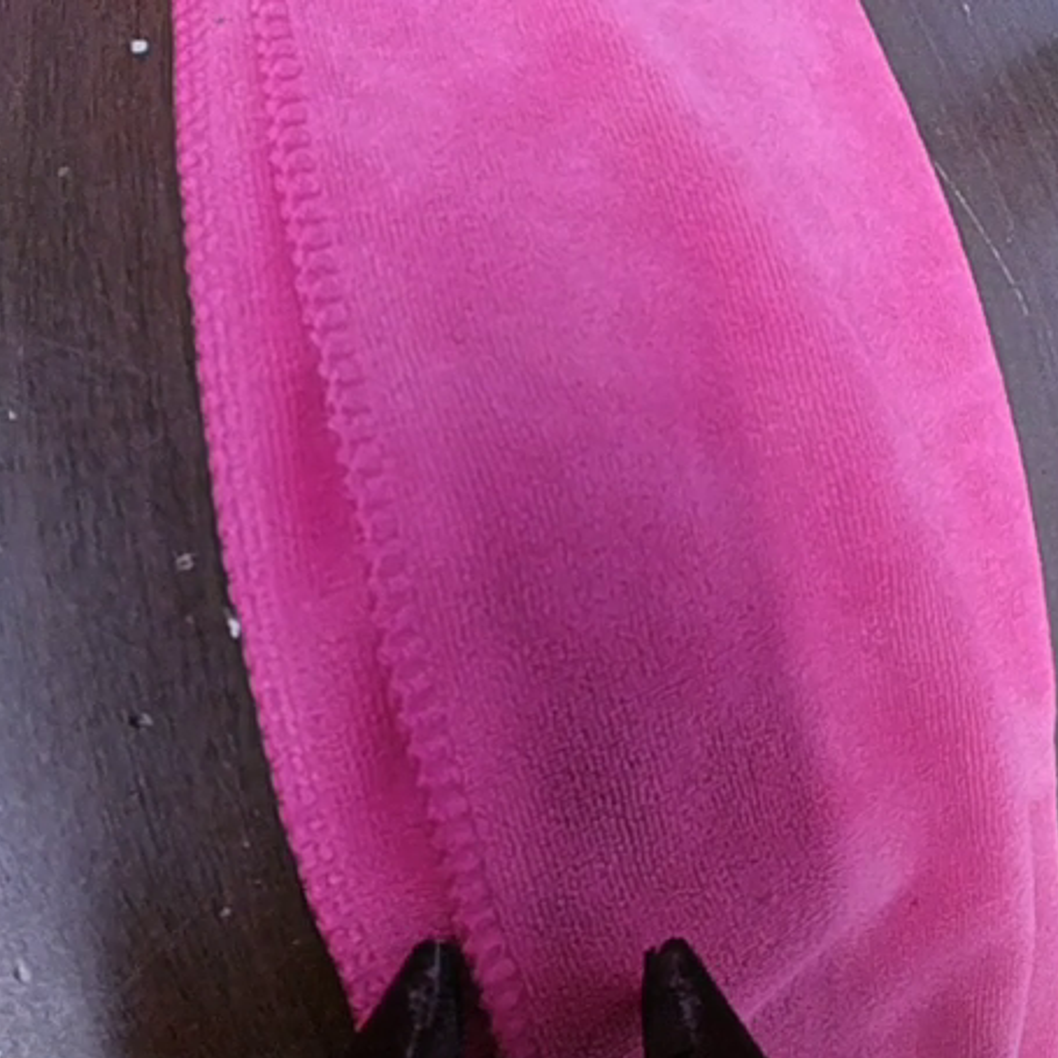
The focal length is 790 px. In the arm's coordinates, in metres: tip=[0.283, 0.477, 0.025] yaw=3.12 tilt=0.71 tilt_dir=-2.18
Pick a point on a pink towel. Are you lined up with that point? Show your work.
Pink towel: pixel (619, 489)
Where the gripper would land if lowered straight down: (551, 972)
Error right in the image ≈ 0.012 m
Error up in the image ≈ 0.064 m
Image right, in the arm's axes = (cos(yaw), sin(yaw)) = (cos(3.12), sin(3.12)) = (-1.000, 0.022)
Image up, in the arm's axes = (-sin(yaw), cos(yaw)) = (-0.022, -1.000)
Move = error right * image right + error up * image up = 0.012 * (-1.000, 0.022) + 0.064 * (-0.022, -1.000) = (-0.013, -0.064) m
Goal = tip + move = (0.283, 0.477) + (-0.013, -0.064) = (0.270, 0.413) m
Length of the move = sqrt((-0.013)^2 + (-0.064)^2) = 0.065 m
Lined up (within 0.02 m)? 0.065 >= 0.02, so no
